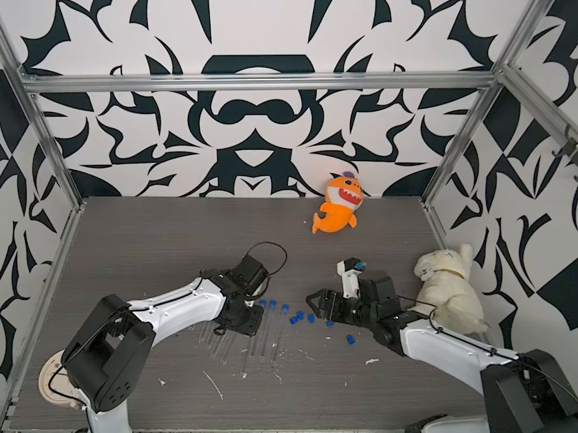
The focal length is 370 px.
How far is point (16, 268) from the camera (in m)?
0.963
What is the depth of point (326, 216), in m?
1.145
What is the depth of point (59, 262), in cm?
114.3
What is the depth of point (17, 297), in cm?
96.5
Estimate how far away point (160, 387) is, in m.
0.855
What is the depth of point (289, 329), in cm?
94.4
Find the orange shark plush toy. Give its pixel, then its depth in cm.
(344, 194), 114.2 cm
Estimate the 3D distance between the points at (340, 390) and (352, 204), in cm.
55.2
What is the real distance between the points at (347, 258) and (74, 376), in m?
0.599
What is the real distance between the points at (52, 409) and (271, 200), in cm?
87.4
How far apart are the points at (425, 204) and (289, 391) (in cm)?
82.0
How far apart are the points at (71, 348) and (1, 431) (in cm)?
51.1
